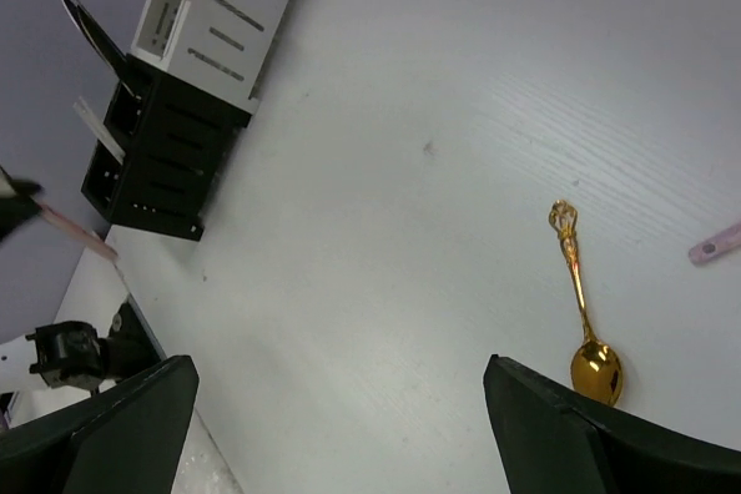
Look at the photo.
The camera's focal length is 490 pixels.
> Mirror this picture across its vertical midline: is the pink handle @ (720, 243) now right or left of centre?
Left
> Splitting the image down the middle and listing items per half, on which half's list, left or right, does the pink handle not appear?
Left
